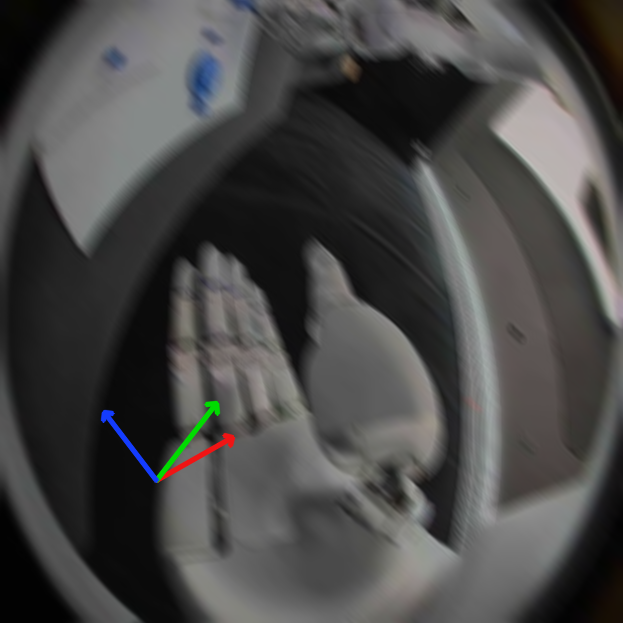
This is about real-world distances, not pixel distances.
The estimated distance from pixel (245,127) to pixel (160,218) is 33.3cm.
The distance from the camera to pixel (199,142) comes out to 22.6cm.
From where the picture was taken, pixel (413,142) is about 208.1cm away.
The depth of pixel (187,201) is 28.1cm.
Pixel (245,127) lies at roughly 37.0cm from the camera.
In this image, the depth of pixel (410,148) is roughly 215.0cm.
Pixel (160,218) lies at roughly 21.9cm from the camera.
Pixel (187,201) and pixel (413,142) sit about 342.9cm from each other.
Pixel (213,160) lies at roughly 30.6cm from the camera.
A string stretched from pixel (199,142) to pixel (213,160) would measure 8.5cm.
